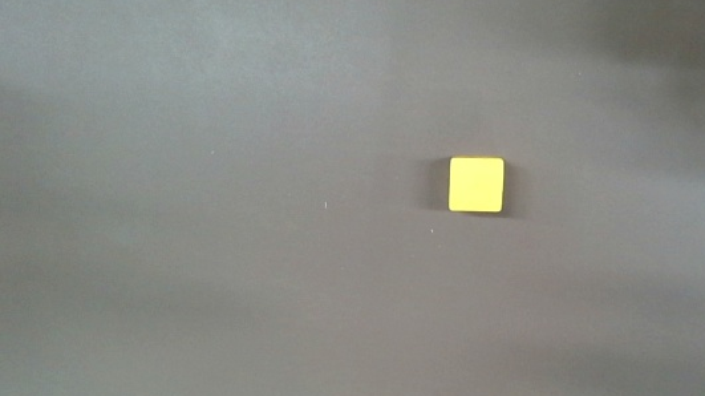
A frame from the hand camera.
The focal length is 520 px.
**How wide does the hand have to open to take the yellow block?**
Around 4.9 centimetres, I'd say.

